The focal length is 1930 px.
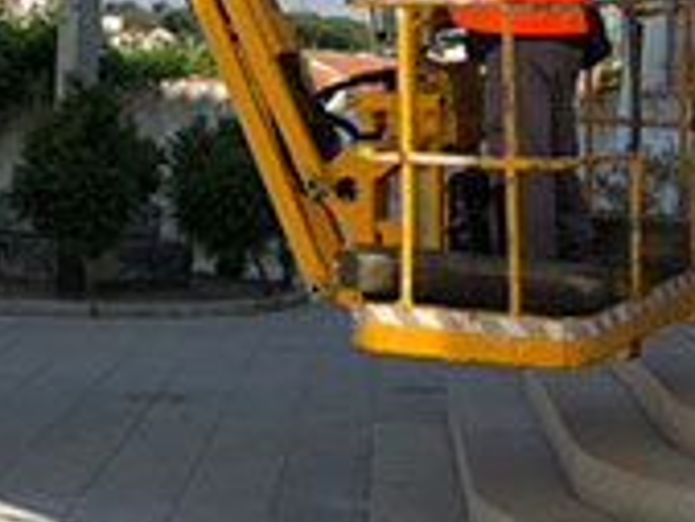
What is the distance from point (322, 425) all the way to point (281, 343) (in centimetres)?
389

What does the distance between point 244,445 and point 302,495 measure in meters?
1.15

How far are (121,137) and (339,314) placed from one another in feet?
7.72

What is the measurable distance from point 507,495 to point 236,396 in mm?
4289

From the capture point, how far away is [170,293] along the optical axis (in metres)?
16.5

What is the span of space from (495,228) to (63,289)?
9835 millimetres

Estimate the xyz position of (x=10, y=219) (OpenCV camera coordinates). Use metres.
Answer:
(-3.08, -0.37, 17.45)

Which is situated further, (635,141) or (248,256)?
(248,256)

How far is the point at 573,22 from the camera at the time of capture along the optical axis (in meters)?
6.38

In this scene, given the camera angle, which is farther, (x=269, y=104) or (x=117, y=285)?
(x=117, y=285)

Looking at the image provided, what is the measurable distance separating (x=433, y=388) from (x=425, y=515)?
395 centimetres

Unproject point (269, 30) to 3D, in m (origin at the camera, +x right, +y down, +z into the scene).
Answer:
(-0.29, -0.85, 7.10)

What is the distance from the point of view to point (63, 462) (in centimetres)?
870

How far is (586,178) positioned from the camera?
7.09 m

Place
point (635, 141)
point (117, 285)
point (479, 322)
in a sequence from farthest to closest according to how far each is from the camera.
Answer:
point (117, 285) > point (635, 141) > point (479, 322)

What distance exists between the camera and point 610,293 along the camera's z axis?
6.05 meters

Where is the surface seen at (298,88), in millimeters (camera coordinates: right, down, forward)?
(-184, -642, 7130)

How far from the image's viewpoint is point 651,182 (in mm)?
14710

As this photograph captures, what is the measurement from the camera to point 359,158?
6911 millimetres

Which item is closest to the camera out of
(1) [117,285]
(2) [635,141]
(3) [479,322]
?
(3) [479,322]

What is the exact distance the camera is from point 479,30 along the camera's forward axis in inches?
250

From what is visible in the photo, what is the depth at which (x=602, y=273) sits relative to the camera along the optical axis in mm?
6060
